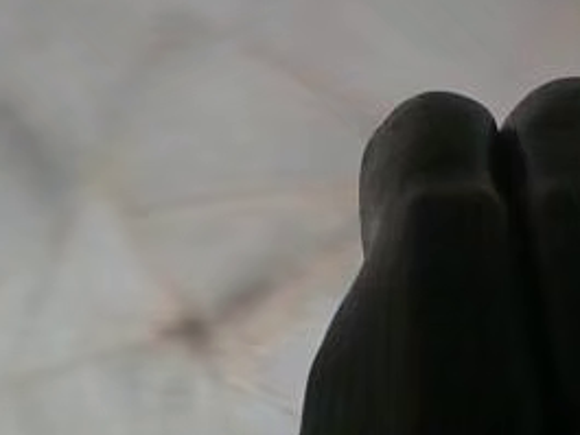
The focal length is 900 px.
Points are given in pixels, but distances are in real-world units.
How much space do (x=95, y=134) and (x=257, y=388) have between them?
221 mm

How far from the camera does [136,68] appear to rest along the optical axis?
651mm

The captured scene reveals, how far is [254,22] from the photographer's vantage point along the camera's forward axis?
24.38 inches

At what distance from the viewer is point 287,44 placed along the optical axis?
618mm

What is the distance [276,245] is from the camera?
2.167ft

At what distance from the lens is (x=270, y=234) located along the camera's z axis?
65.9cm

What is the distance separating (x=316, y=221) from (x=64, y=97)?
0.670 feet

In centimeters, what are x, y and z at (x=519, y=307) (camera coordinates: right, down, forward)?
(1.7, 0.7, 6.5)

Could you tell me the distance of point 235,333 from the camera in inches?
27.09

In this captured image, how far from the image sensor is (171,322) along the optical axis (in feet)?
2.29

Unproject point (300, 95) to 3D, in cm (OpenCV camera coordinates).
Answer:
(0.8, -8.5, 62.5)

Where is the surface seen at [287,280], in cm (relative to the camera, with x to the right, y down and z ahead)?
(0.0, 4.5, 66.6)

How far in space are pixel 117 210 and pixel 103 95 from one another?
0.281 feet

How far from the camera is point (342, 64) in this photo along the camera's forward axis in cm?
61.2

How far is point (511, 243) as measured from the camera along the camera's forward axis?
7.0 centimetres
